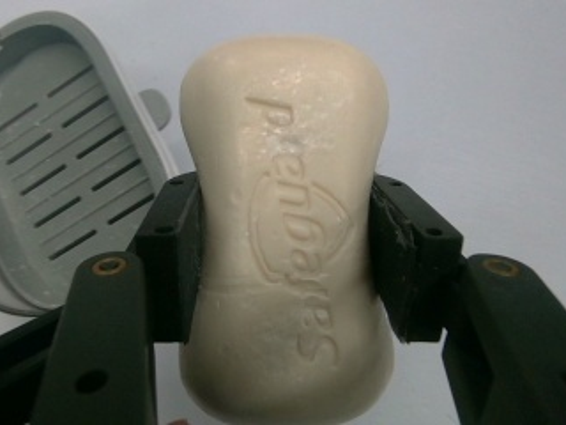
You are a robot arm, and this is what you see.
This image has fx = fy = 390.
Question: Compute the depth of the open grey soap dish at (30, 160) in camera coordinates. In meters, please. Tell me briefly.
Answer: 0.163m from the camera.

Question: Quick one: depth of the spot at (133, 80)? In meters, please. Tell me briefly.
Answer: I'd estimate 0.204m.

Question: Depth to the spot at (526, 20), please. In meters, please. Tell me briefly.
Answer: Depth: 0.246m.

